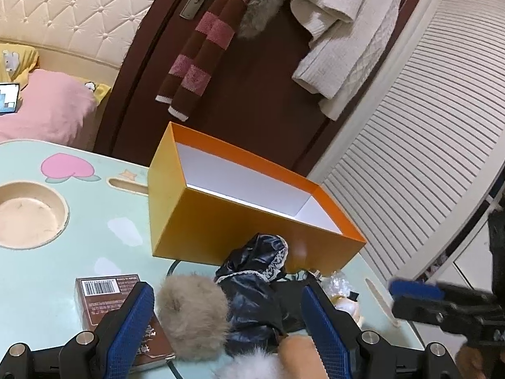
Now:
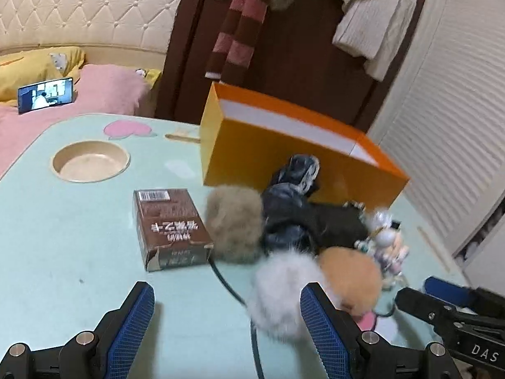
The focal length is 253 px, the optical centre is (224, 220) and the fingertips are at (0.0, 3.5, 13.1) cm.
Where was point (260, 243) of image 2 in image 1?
[224, 345]
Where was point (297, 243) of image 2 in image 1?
[263, 343]
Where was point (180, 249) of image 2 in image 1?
[139, 363]
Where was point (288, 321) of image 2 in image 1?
out of view
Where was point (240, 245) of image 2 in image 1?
[203, 349]
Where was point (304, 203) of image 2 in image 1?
[269, 292]
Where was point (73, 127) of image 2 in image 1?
[8, 157]
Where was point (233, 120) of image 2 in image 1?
[198, 190]
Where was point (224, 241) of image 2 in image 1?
[185, 348]
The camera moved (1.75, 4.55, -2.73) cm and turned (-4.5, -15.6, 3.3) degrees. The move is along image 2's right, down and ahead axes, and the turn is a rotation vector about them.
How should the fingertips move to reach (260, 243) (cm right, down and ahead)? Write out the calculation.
Match in image 1: (224, 345)
Lens distortion: too large to triangulate
Depth ≈ 16.3 cm
Right of the camera = (x − centre x) × depth ÷ focal length = (260 − 224) × 16.3 ÷ 253 = 2.3 cm
Down from the camera = (y − centre y) × depth ÷ focal length = (243 − 220) × 16.3 ÷ 253 = 1.5 cm
From the fingertips = (right, down, depth) − fingertips = (2.3, 1.5, 16.3) − (0.0, 3.5, 13.1) = (2.3, -2.0, 3.2) cm
Between the fingers? no
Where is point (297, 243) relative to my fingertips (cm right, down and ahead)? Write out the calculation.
Match in image 1: (263, 343)
Lens distortion: too large to triangulate
Depth ≈ 15.9 cm
Right of the camera = (x − centre x) × depth ÷ focal length = (297 − 224) × 15.9 ÷ 253 = 4.6 cm
Down from the camera = (y − centre y) × depth ÷ focal length = (243 − 220) × 15.9 ÷ 253 = 1.4 cm
From the fingertips = (right, down, depth) − fingertips = (4.6, 1.4, 15.9) − (0.0, 3.5, 13.1) = (4.6, -2.1, 2.8) cm
Between the fingers? no
